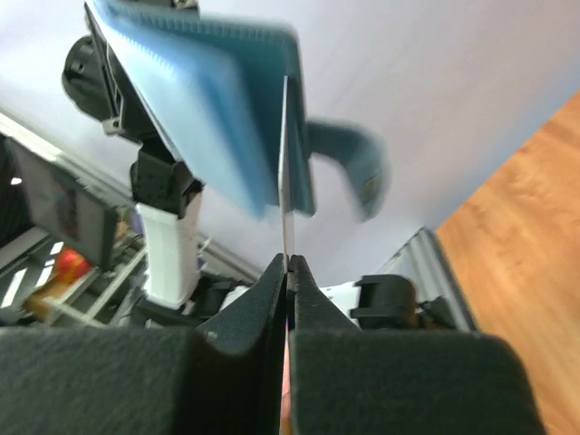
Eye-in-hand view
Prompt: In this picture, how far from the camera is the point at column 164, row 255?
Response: 473 mm

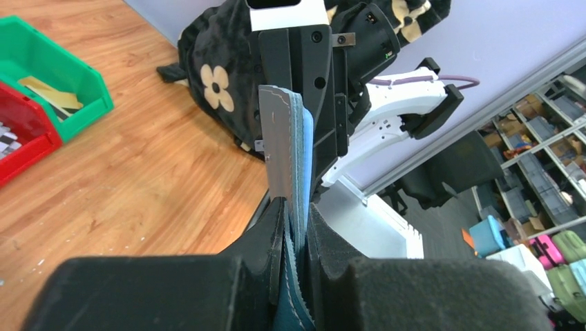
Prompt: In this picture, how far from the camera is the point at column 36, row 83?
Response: 496 mm

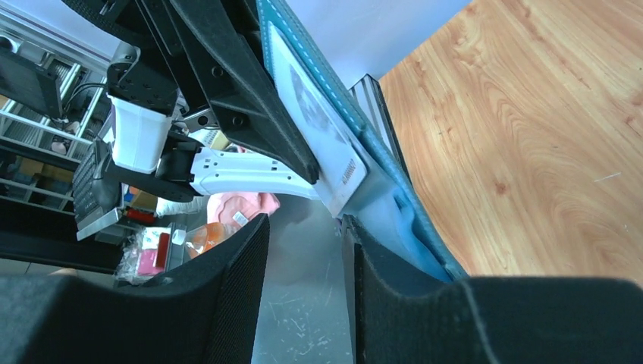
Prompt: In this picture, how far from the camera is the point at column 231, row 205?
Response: 794 mm

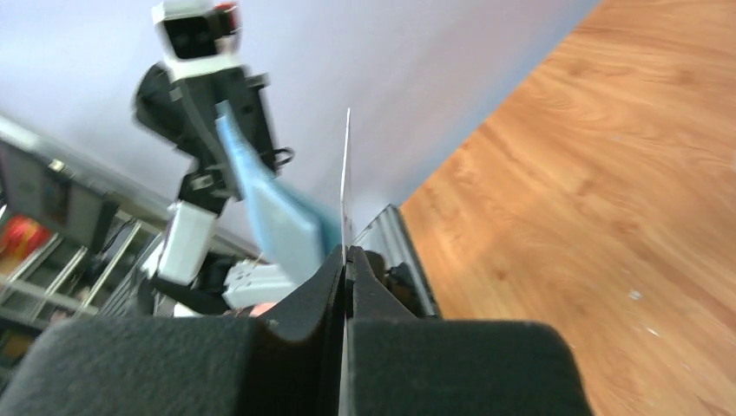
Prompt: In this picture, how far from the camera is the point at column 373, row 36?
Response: 710 mm

